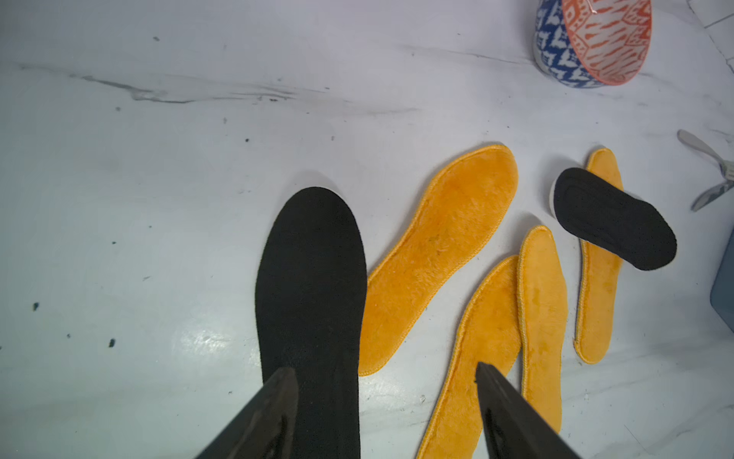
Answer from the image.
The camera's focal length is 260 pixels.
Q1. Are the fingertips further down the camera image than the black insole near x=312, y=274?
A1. Yes.

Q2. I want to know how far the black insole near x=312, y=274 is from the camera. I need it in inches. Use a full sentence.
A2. From the lens, the black insole near x=312, y=274 is about 7.4 inches away.

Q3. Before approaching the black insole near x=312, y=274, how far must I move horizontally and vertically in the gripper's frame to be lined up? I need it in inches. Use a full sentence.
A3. Aligning the claw with the black insole near x=312, y=274 in the tool frame takes 1.9 inches to the left and 1.0 inches down.

